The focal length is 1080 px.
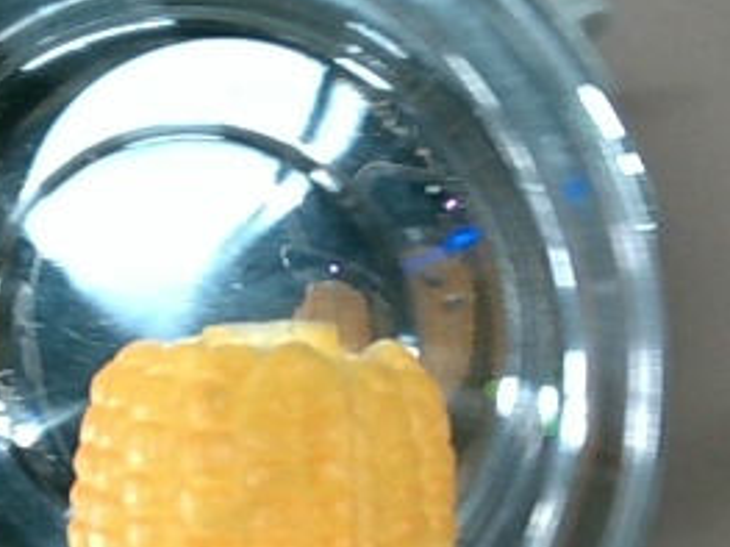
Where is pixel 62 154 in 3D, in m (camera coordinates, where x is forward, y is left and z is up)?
(0.315, 0.088, 0.034)

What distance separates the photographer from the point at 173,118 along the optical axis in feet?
1.028

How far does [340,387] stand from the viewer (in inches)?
5.06

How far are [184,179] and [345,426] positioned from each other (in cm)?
20.4

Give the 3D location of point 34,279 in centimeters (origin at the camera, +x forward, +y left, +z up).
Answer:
(32.1, 9.9, -0.2)

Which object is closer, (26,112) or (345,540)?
(345,540)

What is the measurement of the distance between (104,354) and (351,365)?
0.673ft

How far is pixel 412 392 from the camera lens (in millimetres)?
135

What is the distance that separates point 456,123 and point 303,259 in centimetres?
7.8

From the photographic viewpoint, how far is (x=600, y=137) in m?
0.225

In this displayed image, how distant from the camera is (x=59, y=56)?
0.297 m

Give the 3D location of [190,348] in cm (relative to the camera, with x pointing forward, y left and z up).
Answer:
(13.2, 2.2, -0.9)

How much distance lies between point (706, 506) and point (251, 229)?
0.585 feet

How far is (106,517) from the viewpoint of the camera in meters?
0.124

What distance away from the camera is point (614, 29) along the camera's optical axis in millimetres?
356

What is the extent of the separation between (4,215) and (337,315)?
0.102 meters

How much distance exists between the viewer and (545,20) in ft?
0.750

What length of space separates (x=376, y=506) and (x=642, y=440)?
0.119 m

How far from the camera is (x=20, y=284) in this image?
0.320m
